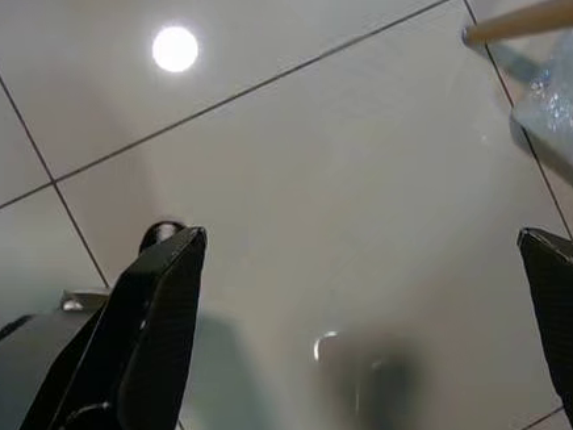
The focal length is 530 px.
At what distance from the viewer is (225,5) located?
26.61 inches

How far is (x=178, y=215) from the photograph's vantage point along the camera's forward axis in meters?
0.69

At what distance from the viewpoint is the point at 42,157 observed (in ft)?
2.17

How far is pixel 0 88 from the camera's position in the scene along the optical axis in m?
0.65

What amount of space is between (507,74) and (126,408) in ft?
2.45

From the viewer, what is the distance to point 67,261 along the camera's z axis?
2.218ft

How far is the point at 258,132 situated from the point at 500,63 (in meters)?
0.35

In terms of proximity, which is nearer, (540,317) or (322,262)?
(540,317)

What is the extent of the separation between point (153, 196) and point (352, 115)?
284mm

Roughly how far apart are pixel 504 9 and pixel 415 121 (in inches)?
7.74

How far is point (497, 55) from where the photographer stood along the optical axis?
0.70 m

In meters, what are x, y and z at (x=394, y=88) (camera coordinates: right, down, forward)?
(0.150, -0.175, 0.719)

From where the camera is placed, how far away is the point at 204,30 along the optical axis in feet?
2.22

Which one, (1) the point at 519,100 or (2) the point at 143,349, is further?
(1) the point at 519,100

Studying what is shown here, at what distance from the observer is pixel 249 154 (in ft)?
2.29

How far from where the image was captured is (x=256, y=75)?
0.69 metres

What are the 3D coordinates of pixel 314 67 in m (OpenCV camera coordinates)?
(0.038, -0.199, 0.703)

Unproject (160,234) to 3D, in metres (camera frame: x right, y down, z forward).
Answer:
(-0.159, 0.024, 0.692)

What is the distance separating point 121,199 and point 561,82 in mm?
571

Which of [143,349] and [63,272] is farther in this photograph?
[63,272]

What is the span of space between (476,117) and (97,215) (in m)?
0.52
